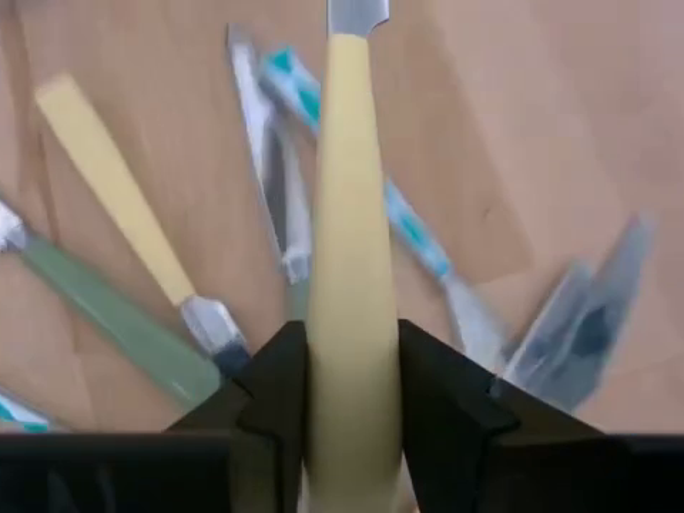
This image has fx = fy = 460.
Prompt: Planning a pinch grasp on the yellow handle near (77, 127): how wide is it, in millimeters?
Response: 17 mm

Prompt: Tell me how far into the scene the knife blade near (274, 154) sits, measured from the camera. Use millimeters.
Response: 200 mm

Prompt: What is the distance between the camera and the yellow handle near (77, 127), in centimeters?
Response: 20.1 cm

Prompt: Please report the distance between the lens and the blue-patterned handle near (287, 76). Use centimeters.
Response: 19.9 cm

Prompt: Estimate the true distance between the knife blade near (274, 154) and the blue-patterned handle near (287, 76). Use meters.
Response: 0.034 m

